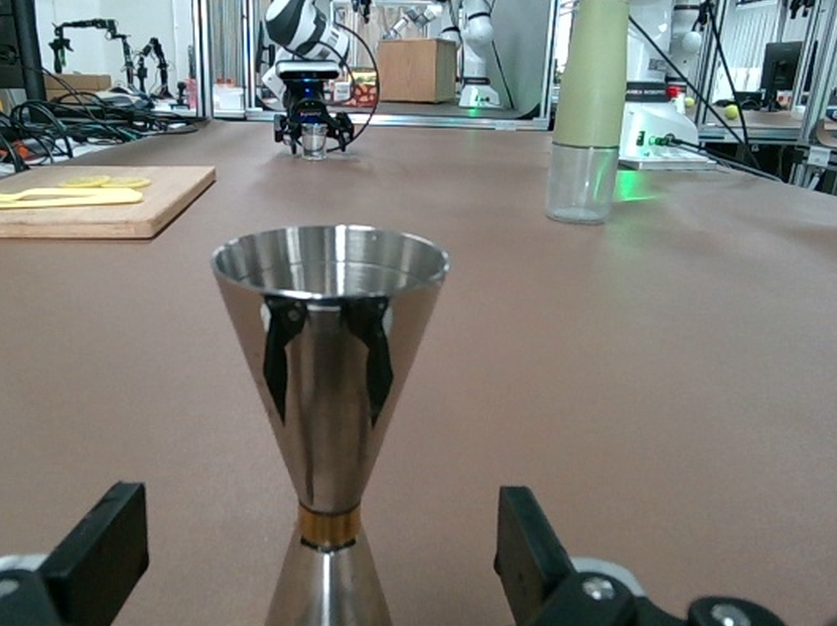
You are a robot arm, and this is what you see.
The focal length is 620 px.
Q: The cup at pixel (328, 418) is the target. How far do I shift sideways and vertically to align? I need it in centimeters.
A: Right 0.4 centimeters, up 3.6 centimeters
